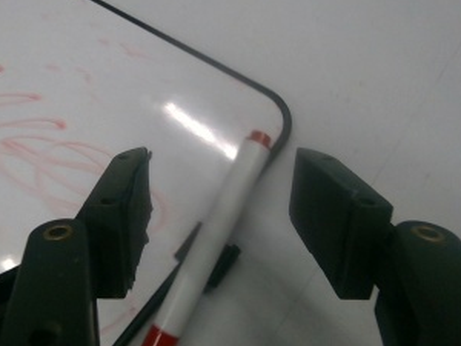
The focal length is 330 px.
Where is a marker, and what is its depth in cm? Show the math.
Pixel: (223, 225)
Endpoints: (196, 237), (222, 250)
Size in pixels = sqrt((222 - 196)**2 + (250 - 237)**2) = 29 px
Physical size ~ 1.0 cm
Depth = focal length * physical size / size in pixels = 330 * 1.0 / 29 = 11.4 cm
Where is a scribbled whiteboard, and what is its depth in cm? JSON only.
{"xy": [9, 80], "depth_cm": 17.0}
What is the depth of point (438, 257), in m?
0.062
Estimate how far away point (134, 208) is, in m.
0.084
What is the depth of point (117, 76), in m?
0.163
